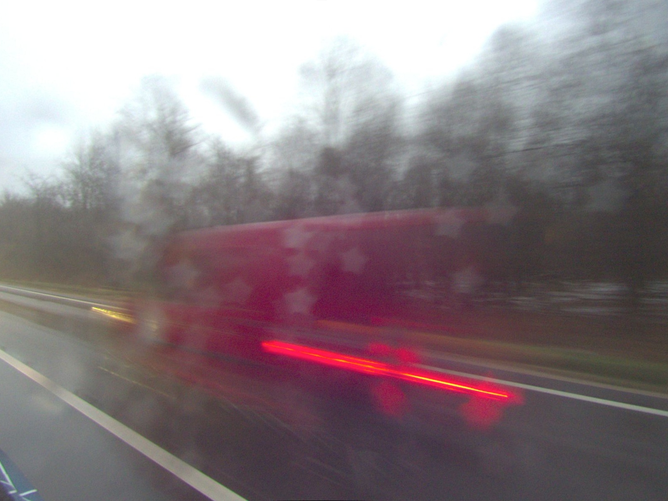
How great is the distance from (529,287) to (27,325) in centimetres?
1060

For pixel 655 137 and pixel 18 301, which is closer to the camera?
pixel 655 137

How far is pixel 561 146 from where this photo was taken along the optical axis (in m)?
11.4

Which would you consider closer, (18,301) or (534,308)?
(534,308)

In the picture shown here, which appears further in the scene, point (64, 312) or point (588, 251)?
point (64, 312)

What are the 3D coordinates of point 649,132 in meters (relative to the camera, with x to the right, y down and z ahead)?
(7.01, -2.55, 9.42)

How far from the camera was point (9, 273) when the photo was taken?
44697 millimetres

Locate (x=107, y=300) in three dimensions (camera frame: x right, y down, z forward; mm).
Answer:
(-8181, 1750, 14819)

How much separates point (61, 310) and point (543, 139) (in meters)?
13.3

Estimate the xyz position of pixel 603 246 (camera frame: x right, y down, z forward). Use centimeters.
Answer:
(117, -2, 184)

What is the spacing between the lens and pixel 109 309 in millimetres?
12120

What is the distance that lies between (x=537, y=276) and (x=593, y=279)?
0.75ft

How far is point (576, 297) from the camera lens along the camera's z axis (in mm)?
1919

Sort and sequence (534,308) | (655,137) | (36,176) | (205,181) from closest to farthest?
(534,308), (655,137), (205,181), (36,176)

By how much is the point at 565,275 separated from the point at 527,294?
19cm

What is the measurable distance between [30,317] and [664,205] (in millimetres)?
16431

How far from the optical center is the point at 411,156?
2.39m

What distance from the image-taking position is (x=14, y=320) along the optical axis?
988 cm

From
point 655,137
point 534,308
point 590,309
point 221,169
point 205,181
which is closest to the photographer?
point 590,309

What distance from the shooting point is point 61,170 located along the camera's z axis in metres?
43.1

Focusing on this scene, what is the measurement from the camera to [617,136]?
29.5 ft

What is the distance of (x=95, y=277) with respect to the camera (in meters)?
27.5

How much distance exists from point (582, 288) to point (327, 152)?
1465mm
